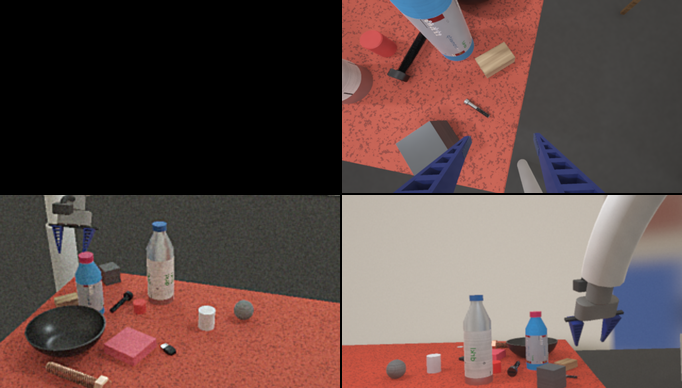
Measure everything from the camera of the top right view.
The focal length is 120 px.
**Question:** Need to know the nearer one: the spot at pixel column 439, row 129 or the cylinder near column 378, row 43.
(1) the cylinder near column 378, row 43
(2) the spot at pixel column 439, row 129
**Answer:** (2)

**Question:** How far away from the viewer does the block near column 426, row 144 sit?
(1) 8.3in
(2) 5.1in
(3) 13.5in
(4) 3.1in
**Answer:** (2)

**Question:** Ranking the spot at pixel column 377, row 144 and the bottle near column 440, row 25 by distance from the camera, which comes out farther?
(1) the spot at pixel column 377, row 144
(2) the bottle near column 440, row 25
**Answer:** (1)

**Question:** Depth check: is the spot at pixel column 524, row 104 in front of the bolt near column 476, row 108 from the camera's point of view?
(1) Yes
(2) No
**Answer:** (2)

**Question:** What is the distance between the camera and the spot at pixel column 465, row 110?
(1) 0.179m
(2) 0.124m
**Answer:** (1)

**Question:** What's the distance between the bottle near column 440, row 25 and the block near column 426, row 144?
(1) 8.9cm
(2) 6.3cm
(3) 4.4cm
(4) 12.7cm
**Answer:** (4)

